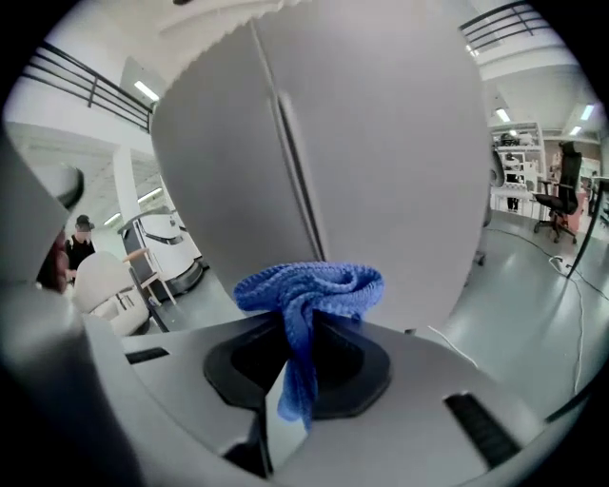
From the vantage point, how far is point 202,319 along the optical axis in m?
0.980

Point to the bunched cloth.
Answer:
(309, 295)

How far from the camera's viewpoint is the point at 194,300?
124.0 cm

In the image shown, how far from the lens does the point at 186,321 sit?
3.085 feet

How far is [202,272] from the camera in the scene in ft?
5.979

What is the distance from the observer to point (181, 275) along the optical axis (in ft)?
4.452

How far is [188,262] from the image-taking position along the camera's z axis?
1567mm

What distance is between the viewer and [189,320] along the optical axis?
3.151 feet
